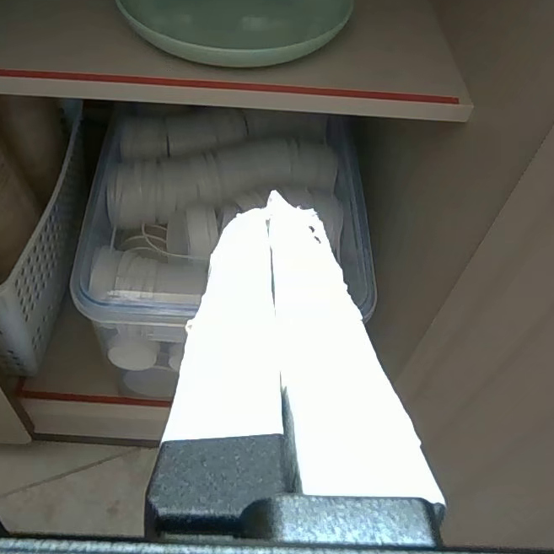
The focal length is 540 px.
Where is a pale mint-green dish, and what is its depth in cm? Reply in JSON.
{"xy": [239, 7], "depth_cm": 48.8}
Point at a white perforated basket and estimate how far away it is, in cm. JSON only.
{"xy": [13, 310], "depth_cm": 59.8}
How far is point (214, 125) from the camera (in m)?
0.705
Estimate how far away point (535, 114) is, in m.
0.337
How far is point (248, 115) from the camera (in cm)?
71.9
